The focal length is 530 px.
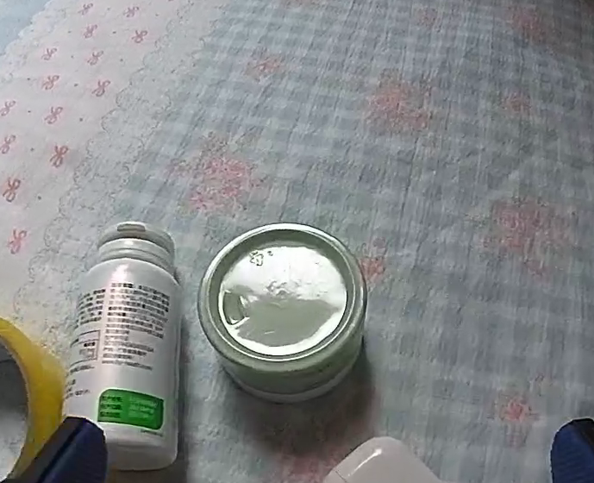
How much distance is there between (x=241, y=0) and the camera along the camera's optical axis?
15.05 inches

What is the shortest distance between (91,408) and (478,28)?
1.169 ft

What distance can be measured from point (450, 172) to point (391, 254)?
6.6 centimetres

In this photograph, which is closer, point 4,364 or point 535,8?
point 4,364

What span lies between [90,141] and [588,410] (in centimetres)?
31.6

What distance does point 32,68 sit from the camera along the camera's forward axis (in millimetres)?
351

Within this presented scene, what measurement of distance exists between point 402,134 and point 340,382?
0.505 feet

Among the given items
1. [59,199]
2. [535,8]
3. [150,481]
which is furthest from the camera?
[535,8]

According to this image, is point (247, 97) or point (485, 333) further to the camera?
point (247, 97)

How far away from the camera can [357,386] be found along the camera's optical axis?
23.0 cm

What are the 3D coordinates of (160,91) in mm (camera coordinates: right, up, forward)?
(-90, 98, 329)

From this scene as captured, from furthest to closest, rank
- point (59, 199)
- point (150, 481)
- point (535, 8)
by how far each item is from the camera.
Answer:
1. point (535, 8)
2. point (59, 199)
3. point (150, 481)

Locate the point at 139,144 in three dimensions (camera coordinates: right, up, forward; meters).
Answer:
(-0.095, 0.059, 0.305)

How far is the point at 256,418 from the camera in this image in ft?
0.733

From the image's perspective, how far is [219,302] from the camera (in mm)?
215

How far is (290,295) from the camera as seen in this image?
21.5 centimetres

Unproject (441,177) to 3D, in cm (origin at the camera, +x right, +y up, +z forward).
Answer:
(8.1, 3.7, 28.9)

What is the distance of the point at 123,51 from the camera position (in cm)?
35.3

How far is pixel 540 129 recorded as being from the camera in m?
0.308

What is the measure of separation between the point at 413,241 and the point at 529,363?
0.086 meters

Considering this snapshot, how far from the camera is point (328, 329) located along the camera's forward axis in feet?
0.666

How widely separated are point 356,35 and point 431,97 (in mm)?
77

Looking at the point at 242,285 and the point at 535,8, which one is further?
the point at 535,8
